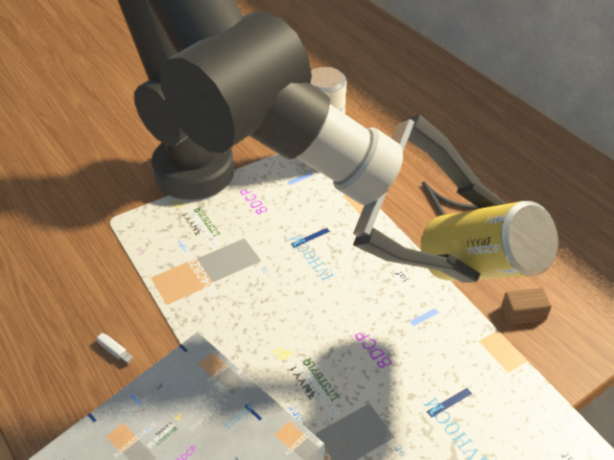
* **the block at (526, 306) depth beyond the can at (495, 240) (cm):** 17
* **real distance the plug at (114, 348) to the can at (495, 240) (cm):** 41
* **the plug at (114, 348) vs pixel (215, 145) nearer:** pixel (215, 145)
